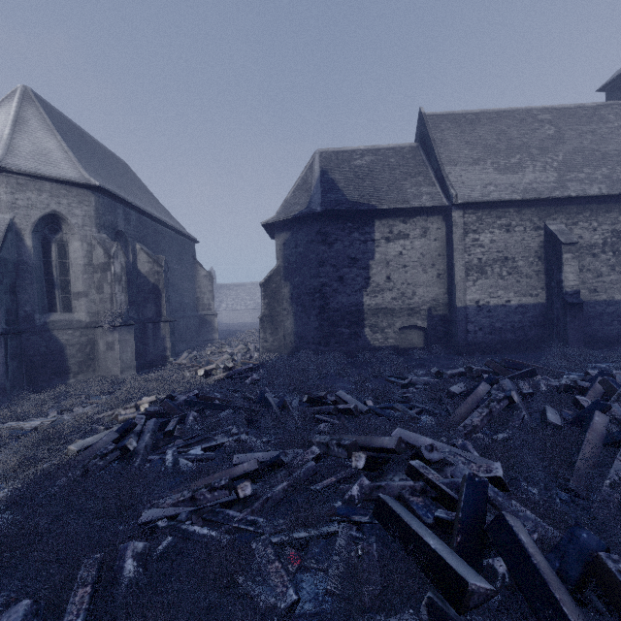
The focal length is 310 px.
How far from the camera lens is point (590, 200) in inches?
553

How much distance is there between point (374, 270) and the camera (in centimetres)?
1491

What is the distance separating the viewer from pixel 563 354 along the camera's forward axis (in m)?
11.4

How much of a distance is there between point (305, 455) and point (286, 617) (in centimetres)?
195

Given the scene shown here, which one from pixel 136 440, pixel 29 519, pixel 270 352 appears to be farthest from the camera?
pixel 270 352

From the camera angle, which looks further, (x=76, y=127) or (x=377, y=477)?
(x=76, y=127)

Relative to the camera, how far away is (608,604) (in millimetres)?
2391

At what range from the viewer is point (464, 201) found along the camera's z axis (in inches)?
542

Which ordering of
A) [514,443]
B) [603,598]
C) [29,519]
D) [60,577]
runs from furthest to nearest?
[514,443] > [29,519] > [60,577] > [603,598]

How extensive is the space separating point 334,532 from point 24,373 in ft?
39.4

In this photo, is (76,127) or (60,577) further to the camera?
(76,127)

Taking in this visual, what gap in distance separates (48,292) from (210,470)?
10.9 meters

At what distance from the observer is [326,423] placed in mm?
5883

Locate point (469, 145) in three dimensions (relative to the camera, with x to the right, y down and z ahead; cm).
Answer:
(827, -862, 1619)

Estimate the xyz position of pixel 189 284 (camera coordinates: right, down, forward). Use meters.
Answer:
(-8.04, -1.71, 20.66)

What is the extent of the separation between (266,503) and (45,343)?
11065 mm

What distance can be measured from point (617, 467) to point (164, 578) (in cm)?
533

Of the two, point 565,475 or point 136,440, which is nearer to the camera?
point 565,475

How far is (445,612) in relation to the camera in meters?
2.24

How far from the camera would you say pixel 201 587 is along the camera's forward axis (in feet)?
8.65

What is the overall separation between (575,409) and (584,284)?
11450 millimetres

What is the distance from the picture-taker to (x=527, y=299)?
14.2 metres

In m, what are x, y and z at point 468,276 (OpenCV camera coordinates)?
(7.21, -1.58, 14.20)
